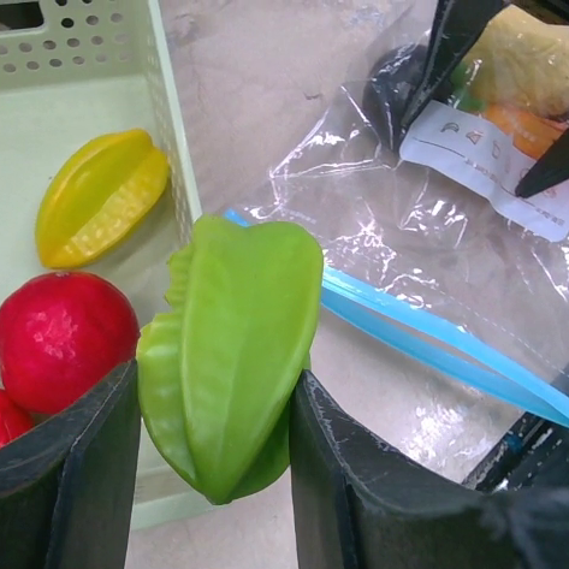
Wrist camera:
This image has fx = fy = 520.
How long is the yellow ribbed starfruit located at (107, 185) physically?
A. 37 centimeters
B. 73 centimeters
C. 9 centimeters
D. 19 centimeters
C. 9 centimeters
Which has the larger depth value, the smooth red fruit located at (65, 324) or the yellow ribbed starfruit located at (107, 185)?
A. the smooth red fruit
B. the yellow ribbed starfruit
B. the yellow ribbed starfruit
Quick one: is the yellow ribbed starfruit located at (107, 185) under 3 centimeters wide?
A. Yes
B. No
B. No
